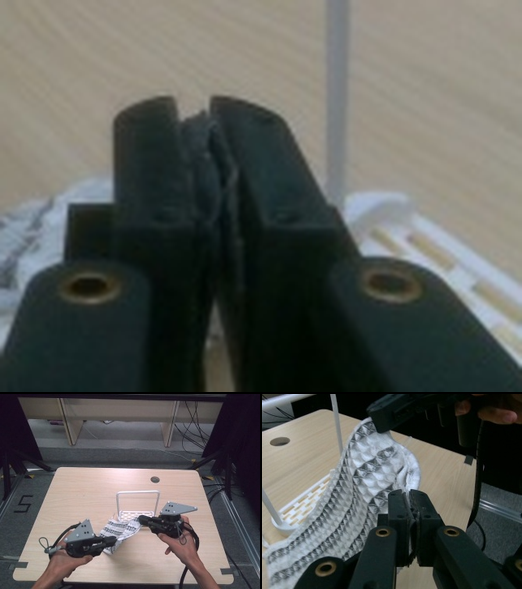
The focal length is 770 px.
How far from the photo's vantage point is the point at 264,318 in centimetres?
7.9

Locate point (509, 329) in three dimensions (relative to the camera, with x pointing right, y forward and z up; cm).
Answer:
(8.8, 30.8, -4.7)

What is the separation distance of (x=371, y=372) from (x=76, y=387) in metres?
0.023

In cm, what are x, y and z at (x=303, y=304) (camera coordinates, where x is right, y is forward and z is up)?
(0.4, 7.8, -1.0)

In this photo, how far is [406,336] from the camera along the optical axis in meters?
0.068

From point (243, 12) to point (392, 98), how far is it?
0.357 ft

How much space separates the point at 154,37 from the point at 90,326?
0.399 m

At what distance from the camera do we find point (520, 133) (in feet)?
1.284

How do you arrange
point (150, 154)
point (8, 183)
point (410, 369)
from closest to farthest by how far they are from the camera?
point (410, 369) < point (150, 154) < point (8, 183)

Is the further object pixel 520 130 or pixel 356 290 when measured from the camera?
pixel 520 130

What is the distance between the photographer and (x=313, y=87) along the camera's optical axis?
1.362 feet

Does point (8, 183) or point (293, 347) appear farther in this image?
point (8, 183)

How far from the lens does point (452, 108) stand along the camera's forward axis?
40.4 cm

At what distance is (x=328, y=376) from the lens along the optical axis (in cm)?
7.7

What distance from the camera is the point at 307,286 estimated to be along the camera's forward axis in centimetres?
7.8

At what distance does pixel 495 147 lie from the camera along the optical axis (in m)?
0.385

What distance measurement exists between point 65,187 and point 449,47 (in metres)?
0.220

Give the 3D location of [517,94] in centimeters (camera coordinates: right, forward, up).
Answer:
(12.5, 41.0, 5.2)

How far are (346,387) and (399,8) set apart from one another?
41.8cm

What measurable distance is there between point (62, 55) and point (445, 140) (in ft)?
0.700

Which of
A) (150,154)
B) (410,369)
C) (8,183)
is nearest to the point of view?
(410,369)

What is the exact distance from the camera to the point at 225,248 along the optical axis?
8.5 cm
